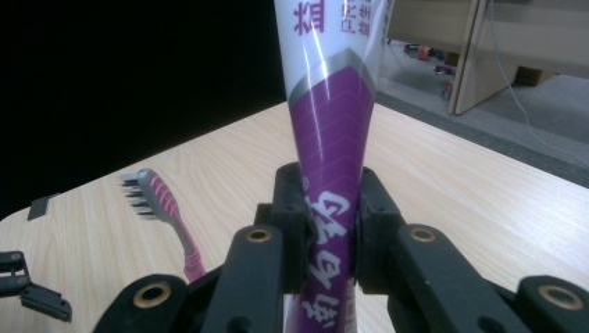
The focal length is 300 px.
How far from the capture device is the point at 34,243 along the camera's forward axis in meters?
0.37

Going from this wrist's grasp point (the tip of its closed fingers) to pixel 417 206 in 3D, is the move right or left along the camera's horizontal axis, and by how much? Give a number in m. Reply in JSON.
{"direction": "right", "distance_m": 0.133}

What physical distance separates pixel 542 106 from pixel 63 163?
2279mm

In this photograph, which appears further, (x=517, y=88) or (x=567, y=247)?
(x=517, y=88)

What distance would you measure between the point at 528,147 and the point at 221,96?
160.1cm

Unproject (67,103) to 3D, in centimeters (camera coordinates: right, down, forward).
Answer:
(-34.8, -9.9, 46.0)

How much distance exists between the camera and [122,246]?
346 millimetres

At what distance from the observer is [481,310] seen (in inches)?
1.91

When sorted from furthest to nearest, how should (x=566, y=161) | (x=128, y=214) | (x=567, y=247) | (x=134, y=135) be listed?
1. (x=566, y=161)
2. (x=134, y=135)
3. (x=128, y=214)
4. (x=567, y=247)

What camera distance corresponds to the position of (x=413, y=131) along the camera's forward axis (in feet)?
1.52

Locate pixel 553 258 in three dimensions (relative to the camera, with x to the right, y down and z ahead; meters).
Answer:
(0.240, 0.084, 0.276)

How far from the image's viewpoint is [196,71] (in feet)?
1.78

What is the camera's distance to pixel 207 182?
41.8 cm

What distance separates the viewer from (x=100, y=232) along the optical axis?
1.206 feet

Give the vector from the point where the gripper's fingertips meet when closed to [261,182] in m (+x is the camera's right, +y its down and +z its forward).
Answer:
(-0.051, 0.012, 0.291)

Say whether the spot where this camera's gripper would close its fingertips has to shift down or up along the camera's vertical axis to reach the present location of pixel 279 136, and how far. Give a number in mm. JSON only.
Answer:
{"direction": "up", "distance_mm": 58}

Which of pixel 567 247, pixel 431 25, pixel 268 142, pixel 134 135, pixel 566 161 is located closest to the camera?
pixel 567 247

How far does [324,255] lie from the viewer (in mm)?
80

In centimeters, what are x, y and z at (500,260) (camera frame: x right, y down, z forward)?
(19.4, 8.7, 28.0)

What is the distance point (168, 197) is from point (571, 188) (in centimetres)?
42.4

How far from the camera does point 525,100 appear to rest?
183.7 centimetres

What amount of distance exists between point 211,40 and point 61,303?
0.45 m

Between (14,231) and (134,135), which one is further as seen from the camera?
(134,135)

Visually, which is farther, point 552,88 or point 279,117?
point 552,88

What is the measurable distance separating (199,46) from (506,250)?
20.84 inches

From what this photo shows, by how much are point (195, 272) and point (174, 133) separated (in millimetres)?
445

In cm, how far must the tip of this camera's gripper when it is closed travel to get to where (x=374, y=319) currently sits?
19.1
